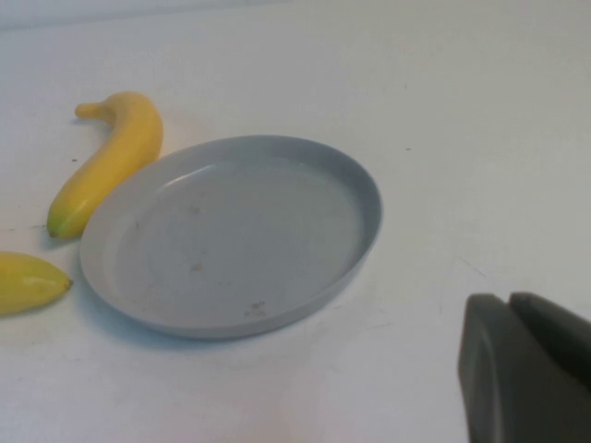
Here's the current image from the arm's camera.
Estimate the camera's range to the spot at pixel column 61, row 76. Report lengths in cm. 60.9
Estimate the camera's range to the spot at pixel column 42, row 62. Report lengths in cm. 64.7
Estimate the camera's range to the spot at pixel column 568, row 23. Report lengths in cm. 56.9
